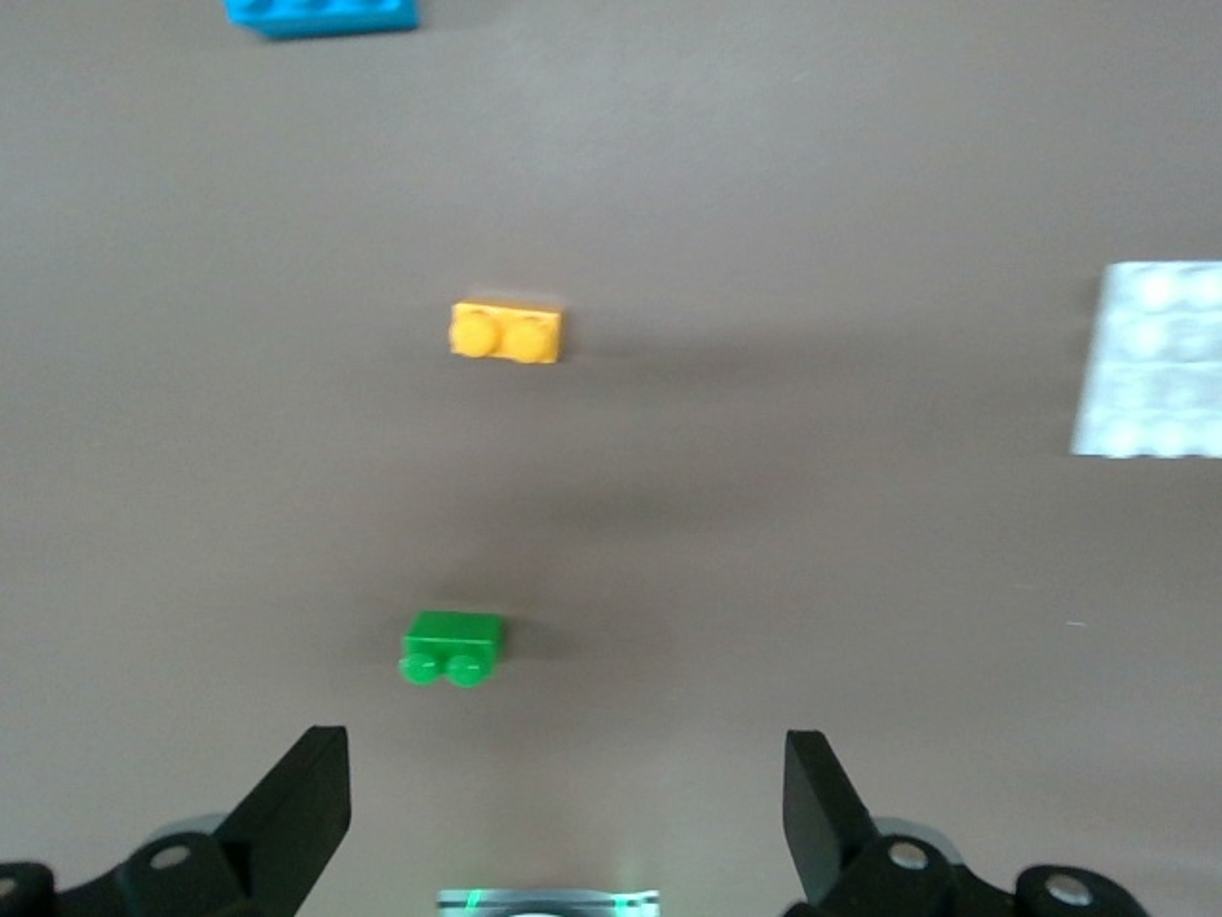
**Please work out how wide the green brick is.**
~7.2 centimeters.

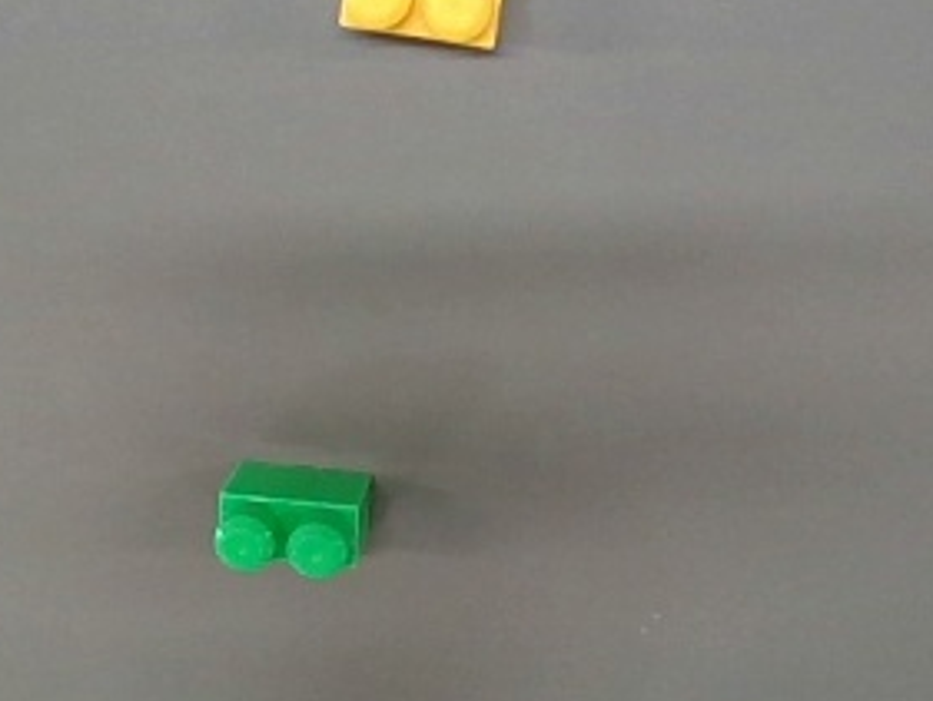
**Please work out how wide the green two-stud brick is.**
~6.7 centimeters.

